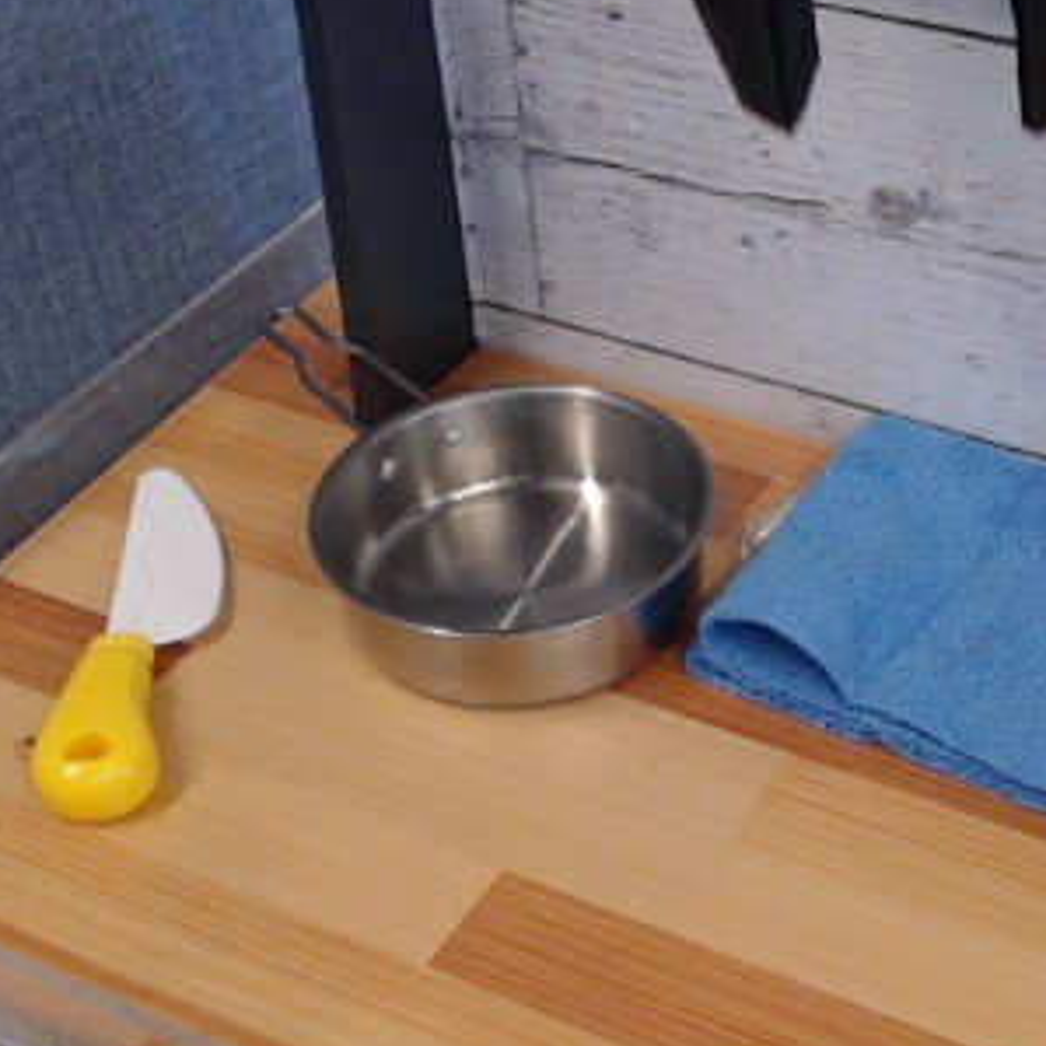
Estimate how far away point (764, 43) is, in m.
0.415
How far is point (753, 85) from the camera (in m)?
0.426
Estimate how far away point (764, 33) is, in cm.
41.3
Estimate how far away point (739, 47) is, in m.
0.417
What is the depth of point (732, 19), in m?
0.411
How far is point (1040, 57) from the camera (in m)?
0.404
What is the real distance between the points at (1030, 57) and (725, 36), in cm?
6.0
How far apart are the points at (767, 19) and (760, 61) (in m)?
0.009
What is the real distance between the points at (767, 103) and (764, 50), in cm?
1.4
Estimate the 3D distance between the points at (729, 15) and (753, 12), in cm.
0.5
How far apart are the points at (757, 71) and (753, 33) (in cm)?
1.0
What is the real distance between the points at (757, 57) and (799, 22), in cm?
2.2
